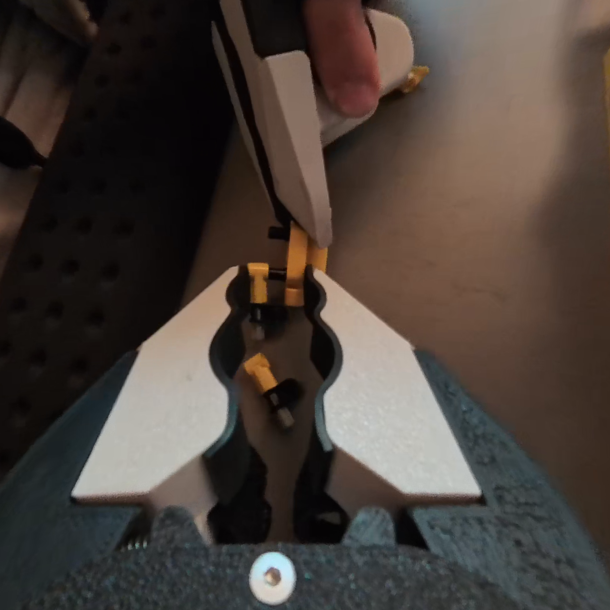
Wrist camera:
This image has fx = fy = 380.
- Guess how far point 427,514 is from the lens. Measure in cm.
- 6.1 centimetres.
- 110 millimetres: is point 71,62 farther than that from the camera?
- Yes.
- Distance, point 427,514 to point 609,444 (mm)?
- 94 millimetres.
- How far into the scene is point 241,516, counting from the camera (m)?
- 0.138 metres.
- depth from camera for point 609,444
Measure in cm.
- 12.1 centimetres.
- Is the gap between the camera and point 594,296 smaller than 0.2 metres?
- Yes.
